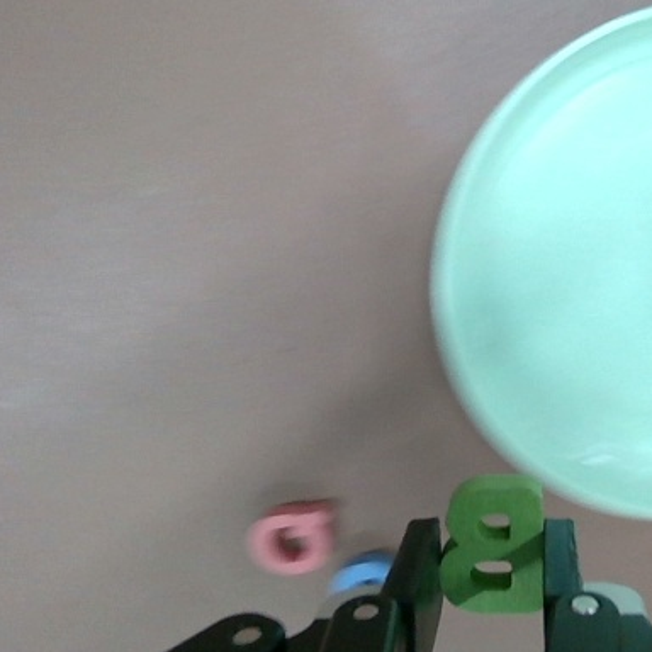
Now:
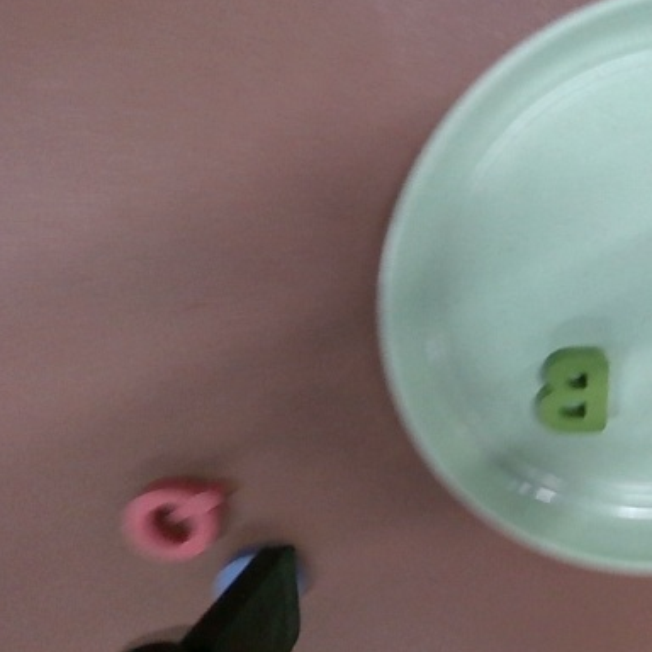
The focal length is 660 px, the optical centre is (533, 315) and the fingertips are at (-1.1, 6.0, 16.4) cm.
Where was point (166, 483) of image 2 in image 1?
[281, 508]
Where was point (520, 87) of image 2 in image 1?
[522, 121]
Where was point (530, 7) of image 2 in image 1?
[519, 57]
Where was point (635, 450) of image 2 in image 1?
out of view
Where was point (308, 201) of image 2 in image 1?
[364, 246]
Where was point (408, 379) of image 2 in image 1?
[481, 380]
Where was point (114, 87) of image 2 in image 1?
[198, 181]
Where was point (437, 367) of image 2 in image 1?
[501, 368]
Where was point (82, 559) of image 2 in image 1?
[220, 585]
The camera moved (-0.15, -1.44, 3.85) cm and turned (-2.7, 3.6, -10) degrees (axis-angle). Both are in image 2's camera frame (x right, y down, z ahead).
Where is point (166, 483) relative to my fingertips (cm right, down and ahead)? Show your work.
Same point in image 1: (281, 508)
Lens distortion: small
Corrected for the turn = (281, 508) rotated by (2.7, -3.6, 10) degrees = (208, 429)
Disparity in y = 429 - 483 = -54 px
Pixels from centre = 429 - 315 = 114 px
Depth = (focal length * move down - pixels from centre * move ahead) / disparity = (660 * (-1.44) - 114 * 3.85) / (-54) = (-950.4 - 438.9) / (-54) = -1389.3 / (-54) = 25.7 cm
Right of the camera: about -14.5 cm
Down from the camera: about 6.6 cm
Offset = (right, down, depth) - fingertips = (-14.5, 6.6, 25.7) - (-1.1, 6.0, 16.4) = (-13.4, 0.6, 9.3) cm
Between the fingers? no
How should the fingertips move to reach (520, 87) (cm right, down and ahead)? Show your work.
Same point in image 1: (522, 121)
Lens distortion: small
Corrected for the turn = (522, 121) rotated by (2.7, -3.6, 10) degrees = (517, 84)
Disparity in x = 517 - 520 = -3 px, too small to triangulate
Estimated depth: about 19.3 cm
Right of the camera = (x - centre x) * depth / focal length = (520 - 533) * 19.3 / 660 = -0.4 cm
Down from the camera = (y - centre y) * depth / focal length = (87 - 315) * 19.3 / 660 = -6.7 cm
Offset = (right, down, depth) - fingertips = (-0.4, -6.7, 19.3) - (-1.1, 6.0, 16.4) = (0.7, -12.7, 2.9) cm
Between the fingers? no
